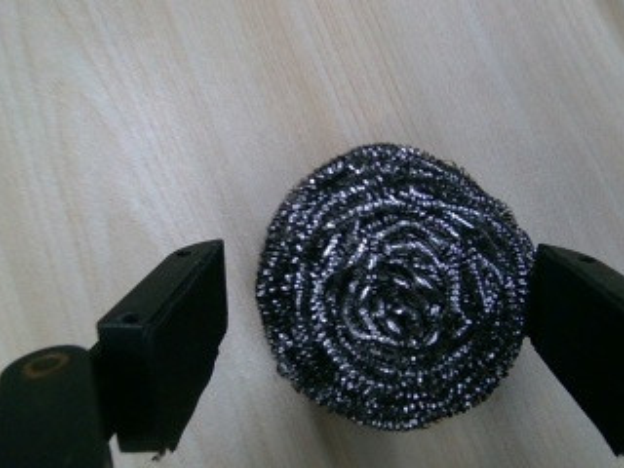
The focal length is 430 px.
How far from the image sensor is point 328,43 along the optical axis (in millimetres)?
122

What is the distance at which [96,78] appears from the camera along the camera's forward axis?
0.419 feet

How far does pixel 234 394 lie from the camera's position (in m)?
0.121

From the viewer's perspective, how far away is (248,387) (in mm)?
121

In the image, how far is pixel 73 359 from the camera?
63 mm

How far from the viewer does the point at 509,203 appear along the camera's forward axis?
0.378ft

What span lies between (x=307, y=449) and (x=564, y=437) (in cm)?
7.1

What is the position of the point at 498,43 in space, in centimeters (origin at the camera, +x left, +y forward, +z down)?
(-5.3, 11.7, -5.4)

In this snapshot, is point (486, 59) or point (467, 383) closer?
point (467, 383)

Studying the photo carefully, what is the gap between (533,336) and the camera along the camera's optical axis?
91 mm

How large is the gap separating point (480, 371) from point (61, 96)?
0.136m

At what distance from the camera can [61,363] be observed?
0.205ft

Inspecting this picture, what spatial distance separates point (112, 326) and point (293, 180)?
69 mm

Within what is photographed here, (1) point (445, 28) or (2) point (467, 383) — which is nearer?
(2) point (467, 383)

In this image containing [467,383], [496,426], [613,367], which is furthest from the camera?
[496,426]

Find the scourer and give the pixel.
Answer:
(394,287)

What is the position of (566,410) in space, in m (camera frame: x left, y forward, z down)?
(-0.070, 0.112, 0.049)

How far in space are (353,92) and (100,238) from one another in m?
0.085
